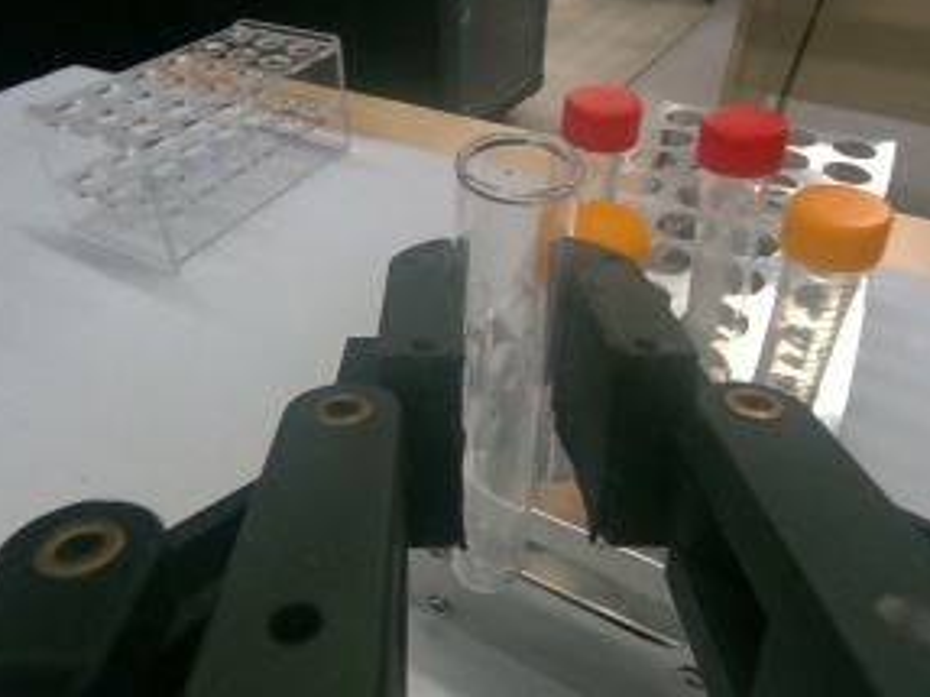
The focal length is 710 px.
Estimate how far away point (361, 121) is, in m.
0.54
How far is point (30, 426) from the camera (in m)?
0.28
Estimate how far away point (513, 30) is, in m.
1.85
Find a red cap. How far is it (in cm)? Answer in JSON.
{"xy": [746, 131], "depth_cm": 16.7}
